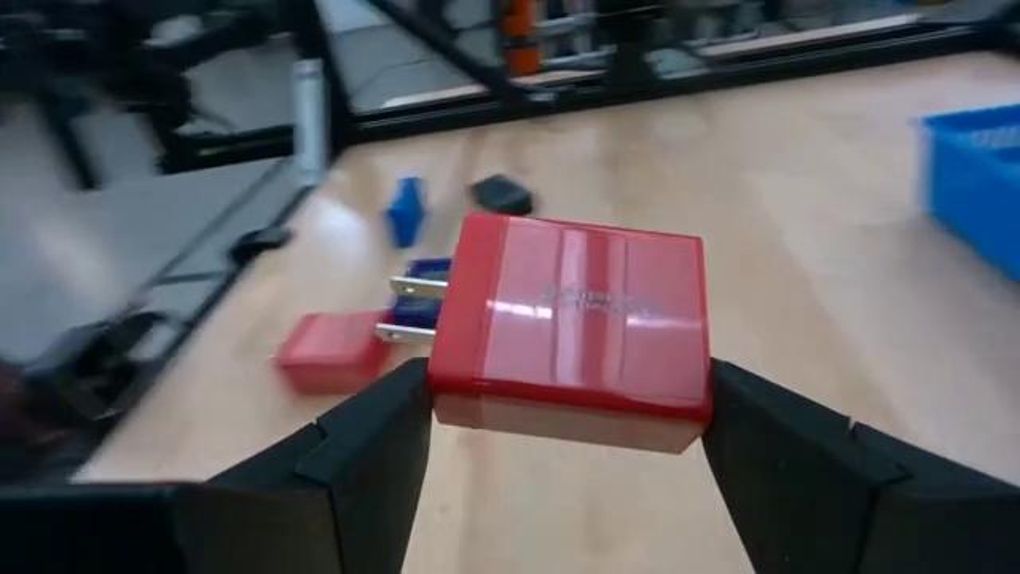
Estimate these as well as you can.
* **width of the red plug located at (571, 361) (cm):** 5.3
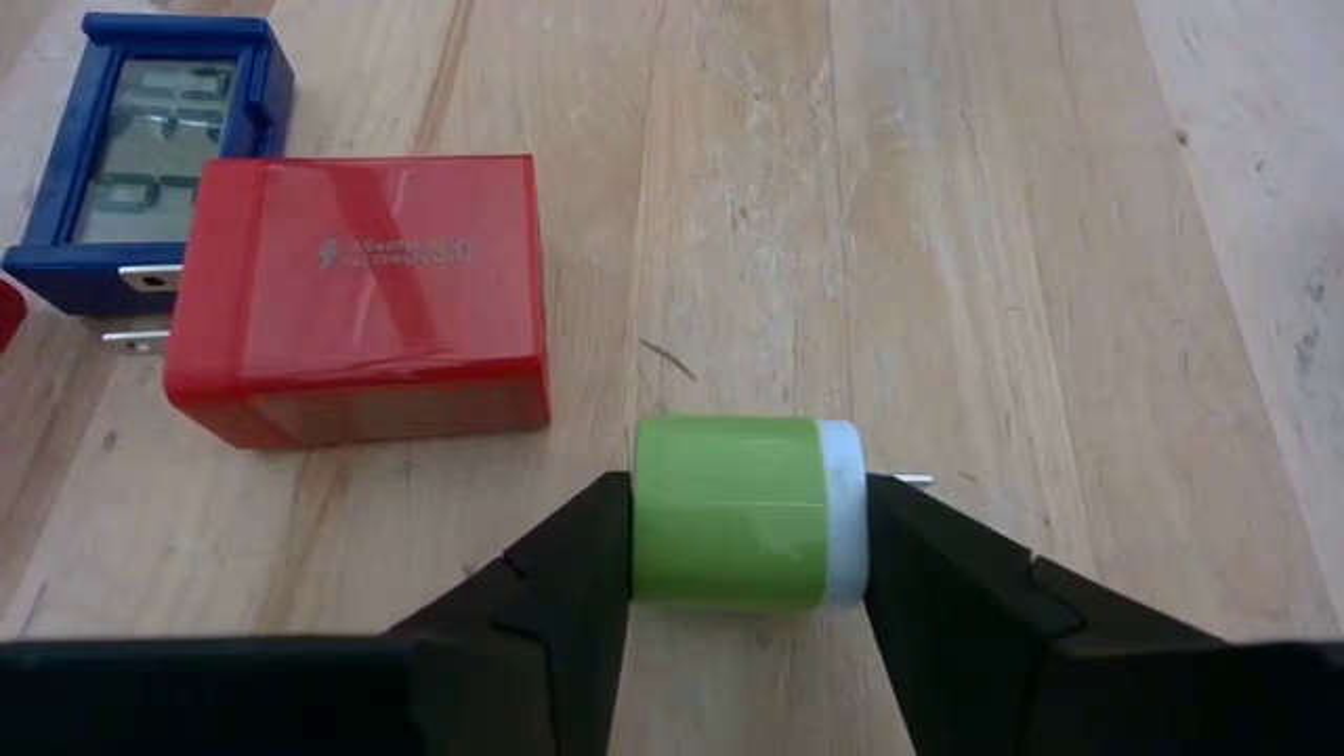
* **width of the red charger located at (362, 313) (cm):** 5.4
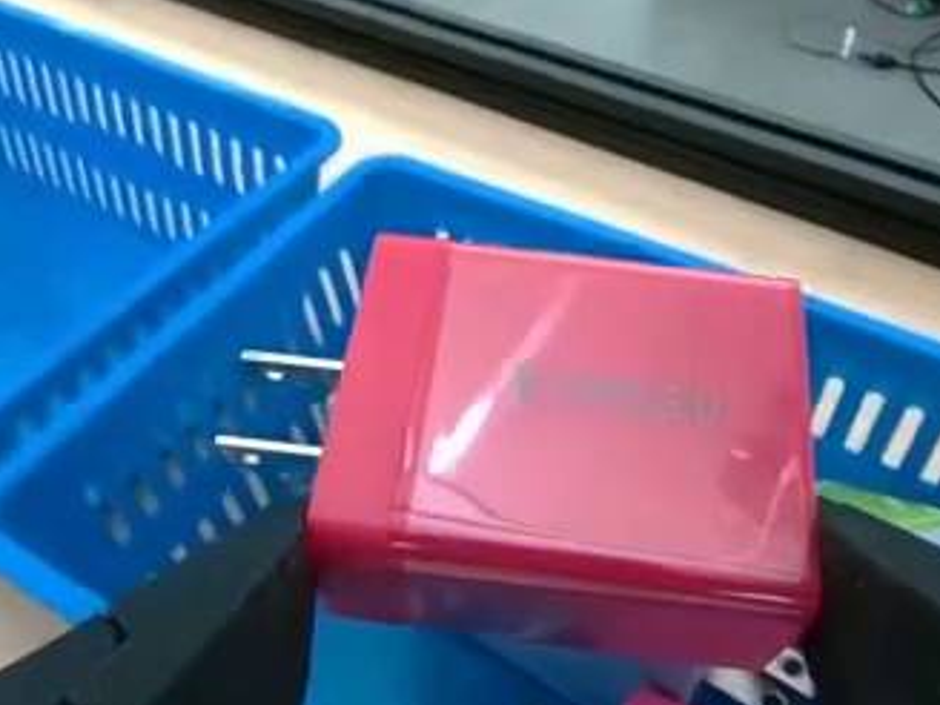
* **width of the red plug block located at (560, 502) (cm):** 5.1
